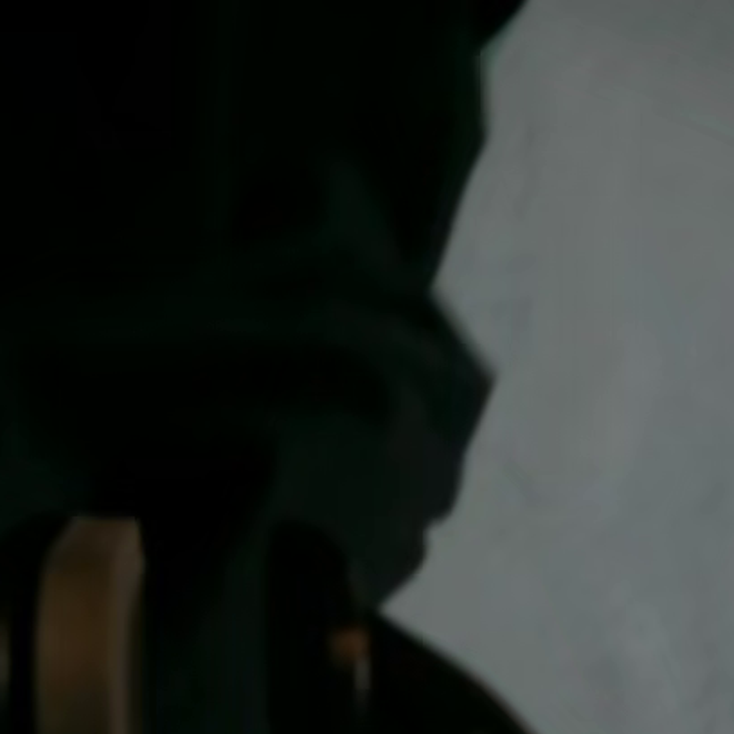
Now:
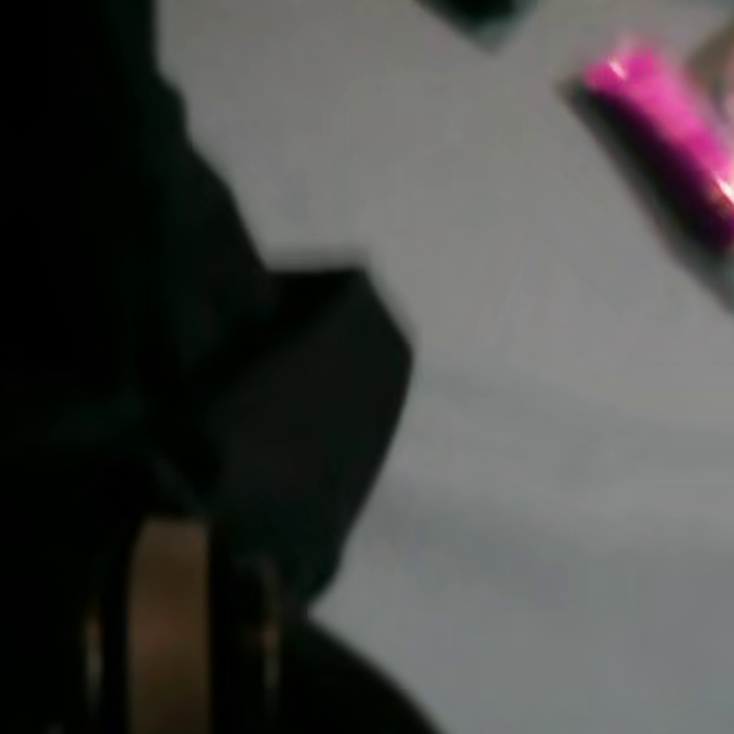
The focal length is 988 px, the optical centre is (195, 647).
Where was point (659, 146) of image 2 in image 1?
out of view
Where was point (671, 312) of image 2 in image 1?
out of view
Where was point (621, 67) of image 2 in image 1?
out of view
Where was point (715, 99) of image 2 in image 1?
out of view
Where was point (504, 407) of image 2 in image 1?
out of view
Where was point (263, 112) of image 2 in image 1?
out of view
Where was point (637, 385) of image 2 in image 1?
out of view
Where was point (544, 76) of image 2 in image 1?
out of view
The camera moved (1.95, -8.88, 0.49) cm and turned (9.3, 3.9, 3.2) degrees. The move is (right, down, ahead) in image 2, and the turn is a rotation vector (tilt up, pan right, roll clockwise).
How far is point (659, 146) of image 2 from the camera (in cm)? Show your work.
In image 1: out of view, so can't triangulate
Depth by eye ≈ 27.3 cm
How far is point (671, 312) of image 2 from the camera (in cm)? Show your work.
In image 1: out of view, so can't triangulate
Depth by eye ≈ 26.3 cm
